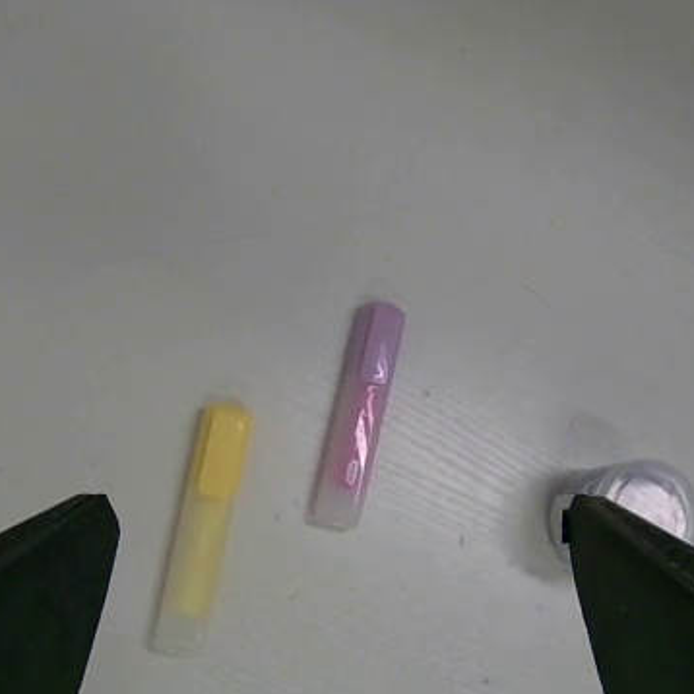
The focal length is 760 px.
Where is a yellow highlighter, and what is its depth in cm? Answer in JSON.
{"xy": [204, 522], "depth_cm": 35.4}
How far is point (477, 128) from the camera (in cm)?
43.6
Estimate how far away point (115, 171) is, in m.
0.378
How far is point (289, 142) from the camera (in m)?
0.405
